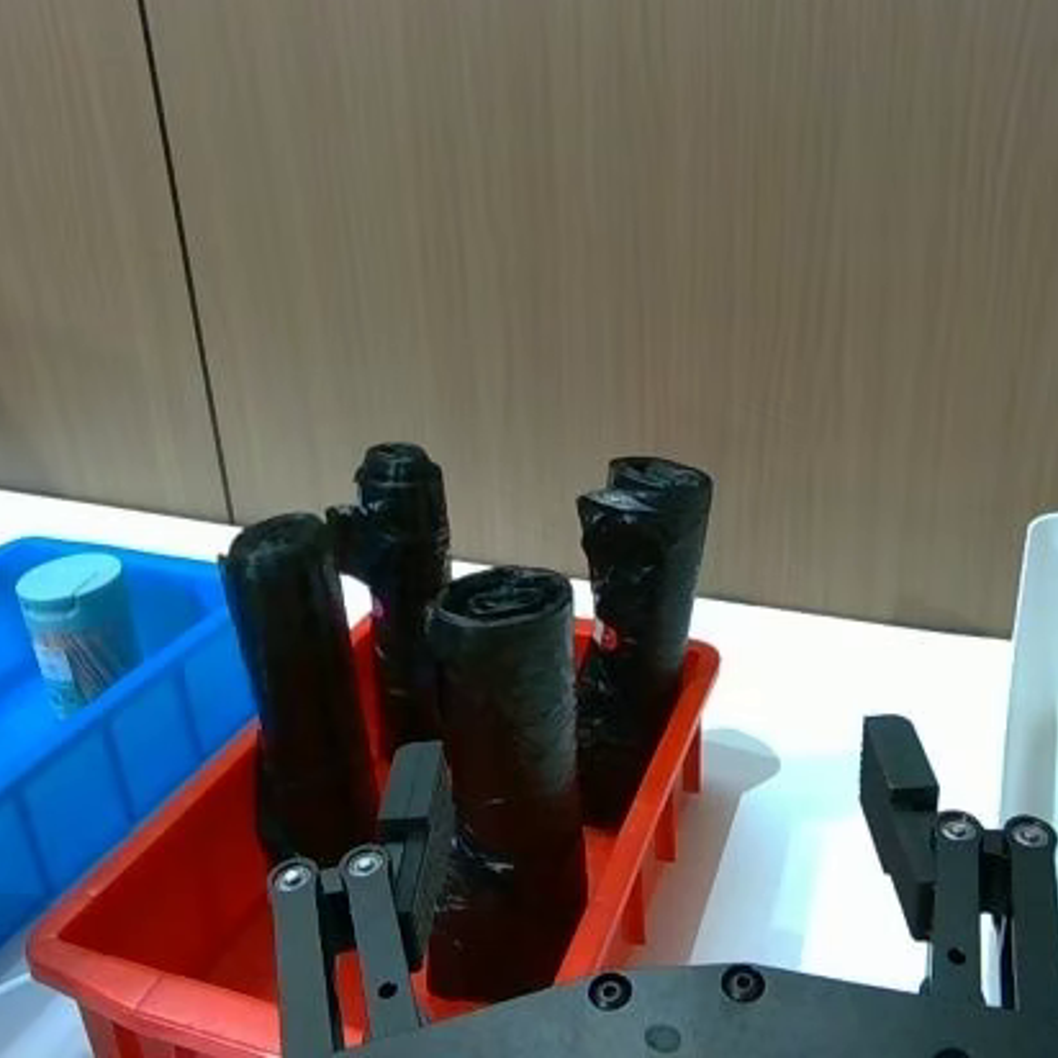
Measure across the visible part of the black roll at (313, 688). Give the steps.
Real span ≈ 3.7 cm
Opposite edges: (254, 697), (356, 683)
Apparent span = √((356 − 254)² + (697 − 683)²) = 103 px
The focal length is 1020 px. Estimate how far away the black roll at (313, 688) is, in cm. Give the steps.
Depth = focal length × real span ÷ apparent span = 1020 × 3.7 ÷ 103 = 36.6 cm
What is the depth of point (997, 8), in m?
0.493
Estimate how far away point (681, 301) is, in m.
0.597
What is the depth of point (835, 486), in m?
0.609
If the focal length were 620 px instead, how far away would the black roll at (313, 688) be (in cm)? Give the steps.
Depth = focal length × real span ÷ apparent span = 620 × 3.7 ÷ 103 = 22.3 cm
